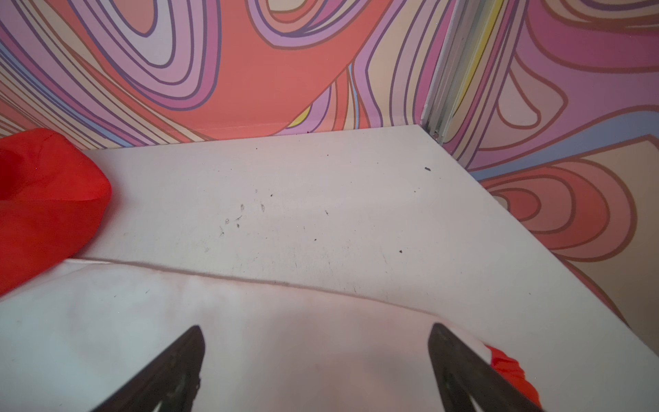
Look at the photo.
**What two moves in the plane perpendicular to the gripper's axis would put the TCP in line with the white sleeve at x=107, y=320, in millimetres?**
160 mm to the left, 61 mm down

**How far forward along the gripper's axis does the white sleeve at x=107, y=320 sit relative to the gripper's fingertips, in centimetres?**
5.4 cm

